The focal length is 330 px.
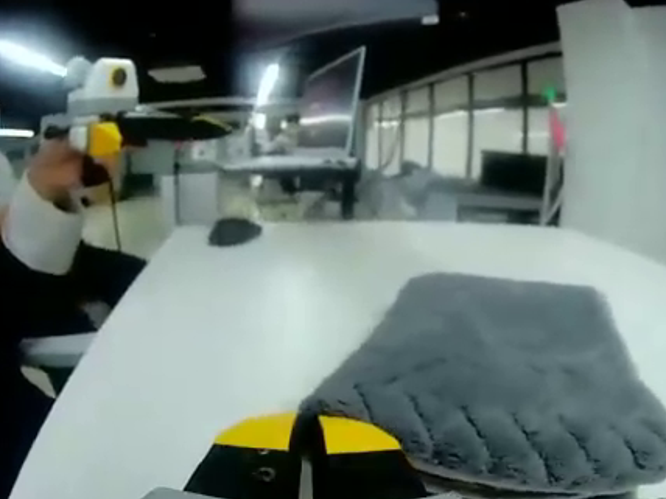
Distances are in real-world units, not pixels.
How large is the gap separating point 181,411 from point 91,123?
10.87 inches

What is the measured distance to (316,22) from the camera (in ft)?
2.10

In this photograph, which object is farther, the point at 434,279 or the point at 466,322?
the point at 434,279

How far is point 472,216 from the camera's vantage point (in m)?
2.20

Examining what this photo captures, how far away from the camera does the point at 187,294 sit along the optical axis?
0.30 m

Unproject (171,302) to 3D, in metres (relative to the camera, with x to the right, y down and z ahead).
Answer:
(-0.152, 0.050, 0.285)

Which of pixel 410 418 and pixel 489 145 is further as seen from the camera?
pixel 489 145

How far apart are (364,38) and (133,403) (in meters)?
0.77

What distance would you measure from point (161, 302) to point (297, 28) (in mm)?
710

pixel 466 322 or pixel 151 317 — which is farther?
pixel 151 317

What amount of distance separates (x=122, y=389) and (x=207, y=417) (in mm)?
62

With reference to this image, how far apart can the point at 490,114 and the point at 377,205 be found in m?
2.36

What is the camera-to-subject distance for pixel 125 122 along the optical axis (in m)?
0.29

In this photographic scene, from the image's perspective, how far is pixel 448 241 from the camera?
1.956 ft

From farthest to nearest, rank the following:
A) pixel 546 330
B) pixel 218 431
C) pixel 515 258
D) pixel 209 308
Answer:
pixel 515 258 > pixel 209 308 > pixel 546 330 > pixel 218 431

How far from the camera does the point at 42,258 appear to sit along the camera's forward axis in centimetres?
28.8

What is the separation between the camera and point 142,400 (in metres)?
0.15

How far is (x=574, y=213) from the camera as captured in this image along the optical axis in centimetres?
227.9

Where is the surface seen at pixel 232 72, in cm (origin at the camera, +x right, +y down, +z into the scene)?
(-155.3, -291.3, 465.3)

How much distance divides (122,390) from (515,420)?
0.690 feet

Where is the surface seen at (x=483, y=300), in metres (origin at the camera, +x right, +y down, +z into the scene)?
(0.104, 0.034, 0.209)

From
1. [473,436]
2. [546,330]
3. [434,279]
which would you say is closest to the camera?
[473,436]

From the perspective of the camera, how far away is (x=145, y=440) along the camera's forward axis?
12.7 centimetres
